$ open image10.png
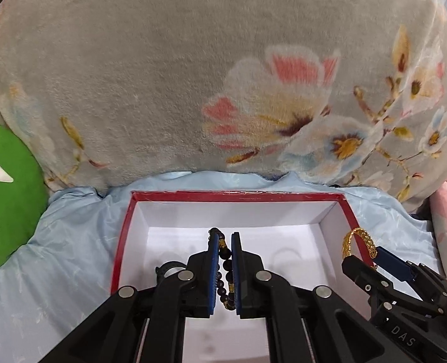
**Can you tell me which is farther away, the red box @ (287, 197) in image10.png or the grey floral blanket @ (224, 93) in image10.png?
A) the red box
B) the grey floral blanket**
A)

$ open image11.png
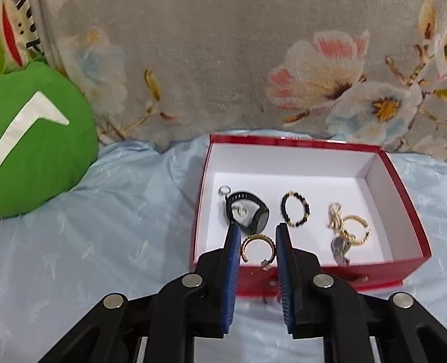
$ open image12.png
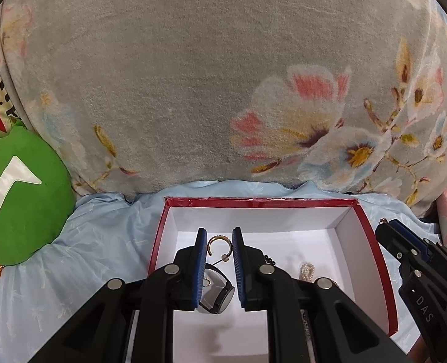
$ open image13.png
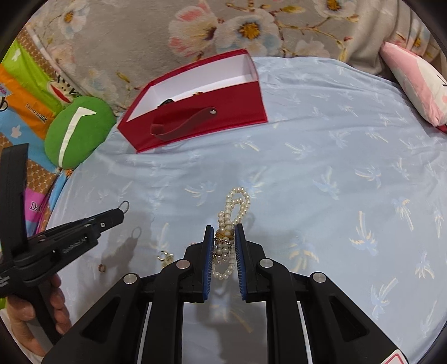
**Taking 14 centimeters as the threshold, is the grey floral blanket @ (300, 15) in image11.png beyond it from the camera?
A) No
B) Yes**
B)

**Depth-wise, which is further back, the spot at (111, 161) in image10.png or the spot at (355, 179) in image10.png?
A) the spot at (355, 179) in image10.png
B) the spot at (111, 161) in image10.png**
A)

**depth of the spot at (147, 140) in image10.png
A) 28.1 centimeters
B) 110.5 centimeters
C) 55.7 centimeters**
A)

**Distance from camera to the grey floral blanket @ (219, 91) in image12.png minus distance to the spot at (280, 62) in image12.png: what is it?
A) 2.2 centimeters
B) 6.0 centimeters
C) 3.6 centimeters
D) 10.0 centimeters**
C)

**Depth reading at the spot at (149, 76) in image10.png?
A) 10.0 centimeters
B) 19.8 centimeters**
B)

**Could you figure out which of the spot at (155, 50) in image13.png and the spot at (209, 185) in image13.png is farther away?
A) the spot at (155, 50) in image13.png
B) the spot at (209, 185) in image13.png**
A)

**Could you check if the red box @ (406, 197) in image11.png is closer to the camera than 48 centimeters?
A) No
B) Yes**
B)

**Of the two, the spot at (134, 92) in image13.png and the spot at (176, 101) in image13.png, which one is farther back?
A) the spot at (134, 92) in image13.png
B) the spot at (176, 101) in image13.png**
A)

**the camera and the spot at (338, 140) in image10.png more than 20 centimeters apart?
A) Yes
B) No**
A)

